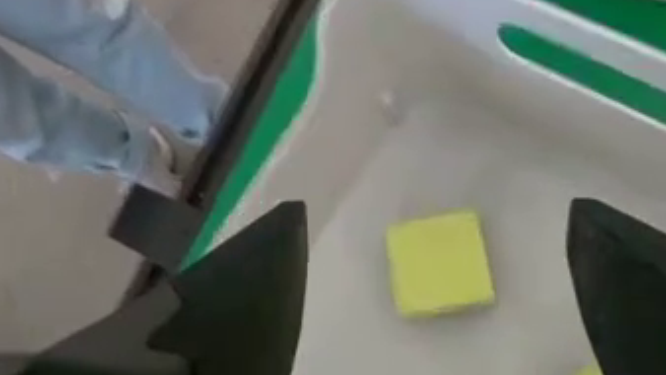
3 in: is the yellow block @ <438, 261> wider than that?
no
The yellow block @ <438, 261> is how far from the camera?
Somewhere near 8.1 in.
